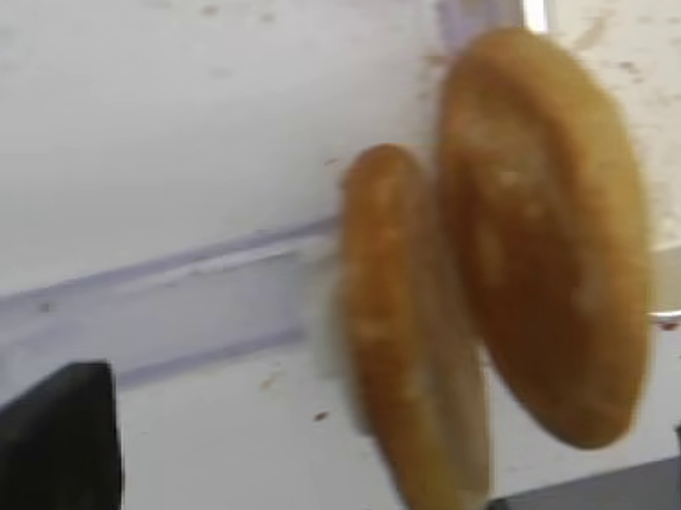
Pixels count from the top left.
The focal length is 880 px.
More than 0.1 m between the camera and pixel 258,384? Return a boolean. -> True
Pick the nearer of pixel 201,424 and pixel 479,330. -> Out of pixel 201,424 and pixel 479,330, closest to the camera is pixel 479,330.
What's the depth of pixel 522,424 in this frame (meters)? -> The depth at pixel 522,424 is 0.269 m.
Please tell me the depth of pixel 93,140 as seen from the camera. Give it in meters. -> In this image, the depth of pixel 93,140 is roughly 0.239 m.
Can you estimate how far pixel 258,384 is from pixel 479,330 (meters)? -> A straight line from pixel 479,330 to pixel 258,384 would be 0.077 m long.
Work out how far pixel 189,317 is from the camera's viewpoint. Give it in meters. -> From the lens, pixel 189,317 is about 0.255 m away.
